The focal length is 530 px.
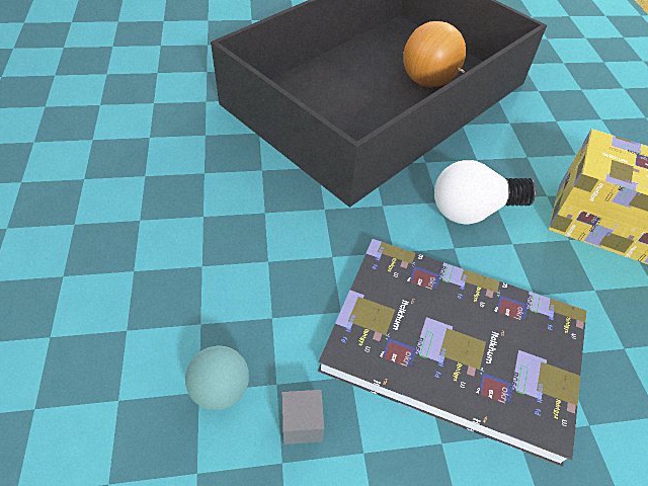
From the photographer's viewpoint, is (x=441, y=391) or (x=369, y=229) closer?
(x=441, y=391)

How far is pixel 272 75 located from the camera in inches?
23.73

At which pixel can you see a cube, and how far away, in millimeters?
[303,416], 345 millimeters

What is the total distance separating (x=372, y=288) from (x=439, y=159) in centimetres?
18.9

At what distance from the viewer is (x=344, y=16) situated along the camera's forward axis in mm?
629

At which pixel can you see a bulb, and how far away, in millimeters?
(478,191), 445 millimeters

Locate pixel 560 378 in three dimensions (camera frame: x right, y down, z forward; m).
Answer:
(0.172, 0.098, 0.380)

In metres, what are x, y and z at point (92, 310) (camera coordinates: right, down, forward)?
(-0.180, 0.053, 0.417)

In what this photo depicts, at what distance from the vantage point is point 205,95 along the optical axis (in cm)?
58.6

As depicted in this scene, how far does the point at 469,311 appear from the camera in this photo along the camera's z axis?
1.348 ft

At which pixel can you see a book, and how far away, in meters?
(462, 349), 0.390 meters

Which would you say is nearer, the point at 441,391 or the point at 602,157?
the point at 441,391

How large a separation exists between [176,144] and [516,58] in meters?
0.37

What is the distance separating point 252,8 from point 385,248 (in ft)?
1.42

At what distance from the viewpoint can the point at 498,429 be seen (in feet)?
1.16

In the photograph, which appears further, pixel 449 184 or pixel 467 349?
pixel 449 184

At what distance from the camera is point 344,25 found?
2.096 ft

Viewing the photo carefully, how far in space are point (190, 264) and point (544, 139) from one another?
39.4cm

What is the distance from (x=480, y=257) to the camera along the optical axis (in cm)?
46.5

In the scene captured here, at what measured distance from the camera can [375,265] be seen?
0.43 metres
